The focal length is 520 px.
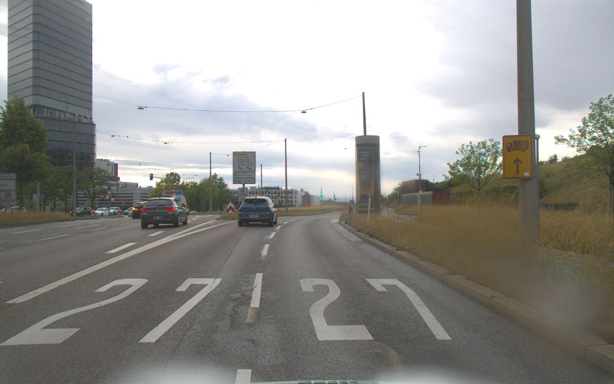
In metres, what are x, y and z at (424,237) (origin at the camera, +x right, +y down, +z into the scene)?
(2.90, 1.19, 13.30)

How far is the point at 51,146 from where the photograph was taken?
1810 inches

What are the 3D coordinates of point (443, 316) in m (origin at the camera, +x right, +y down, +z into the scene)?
(1.72, 1.59, 6.75)

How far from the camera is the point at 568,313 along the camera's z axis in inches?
242

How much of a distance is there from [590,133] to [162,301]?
19.1m

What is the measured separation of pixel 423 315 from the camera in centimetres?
671

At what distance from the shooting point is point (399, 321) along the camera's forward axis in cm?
644

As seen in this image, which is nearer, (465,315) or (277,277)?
(465,315)

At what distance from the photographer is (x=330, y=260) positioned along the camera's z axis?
40.1ft

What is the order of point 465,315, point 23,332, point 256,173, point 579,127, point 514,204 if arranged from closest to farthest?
point 23,332
point 465,315
point 579,127
point 256,173
point 514,204

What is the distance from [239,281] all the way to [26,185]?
138 ft

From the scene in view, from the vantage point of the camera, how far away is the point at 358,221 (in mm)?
25273

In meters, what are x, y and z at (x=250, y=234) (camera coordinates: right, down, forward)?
(-2.50, 1.77, 21.06)

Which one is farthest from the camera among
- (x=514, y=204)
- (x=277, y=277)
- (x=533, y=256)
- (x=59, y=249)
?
(x=514, y=204)

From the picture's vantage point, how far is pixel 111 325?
6.12 m

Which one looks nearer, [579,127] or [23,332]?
[23,332]

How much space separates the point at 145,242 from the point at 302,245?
5.41 meters

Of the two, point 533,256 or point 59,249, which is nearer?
point 533,256

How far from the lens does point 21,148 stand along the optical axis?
138 ft

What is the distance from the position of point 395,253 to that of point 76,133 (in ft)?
216

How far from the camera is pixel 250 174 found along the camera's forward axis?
4774cm

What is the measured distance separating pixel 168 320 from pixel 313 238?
1321 centimetres

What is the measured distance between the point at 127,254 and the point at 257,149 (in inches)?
1355
